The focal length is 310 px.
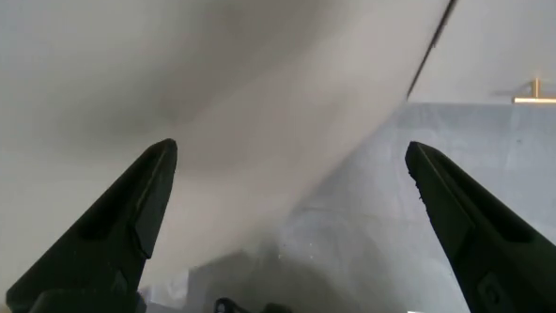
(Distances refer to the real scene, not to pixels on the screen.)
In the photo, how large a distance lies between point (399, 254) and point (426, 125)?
27.1 cm

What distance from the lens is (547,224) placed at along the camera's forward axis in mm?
563

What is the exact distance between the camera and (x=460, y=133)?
2.014ft

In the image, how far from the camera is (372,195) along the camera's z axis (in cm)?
65.4

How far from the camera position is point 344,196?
0.674m

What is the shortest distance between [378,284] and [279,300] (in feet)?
0.739

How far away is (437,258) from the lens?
0.623 m

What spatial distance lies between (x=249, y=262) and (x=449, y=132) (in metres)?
0.525

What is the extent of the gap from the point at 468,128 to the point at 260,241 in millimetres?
505

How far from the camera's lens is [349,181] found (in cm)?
66.9

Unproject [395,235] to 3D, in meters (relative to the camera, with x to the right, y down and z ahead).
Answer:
(0.244, 0.164, 0.642)

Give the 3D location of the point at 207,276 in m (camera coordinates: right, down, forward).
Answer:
(-0.179, 0.303, 0.767)

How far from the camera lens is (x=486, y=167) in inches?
23.51

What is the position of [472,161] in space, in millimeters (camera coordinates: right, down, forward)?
(380, 9, 604)

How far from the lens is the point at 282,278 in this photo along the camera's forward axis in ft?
2.323

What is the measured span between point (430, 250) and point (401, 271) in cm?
7.2

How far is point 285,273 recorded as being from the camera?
70.7 cm

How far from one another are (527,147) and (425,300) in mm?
354
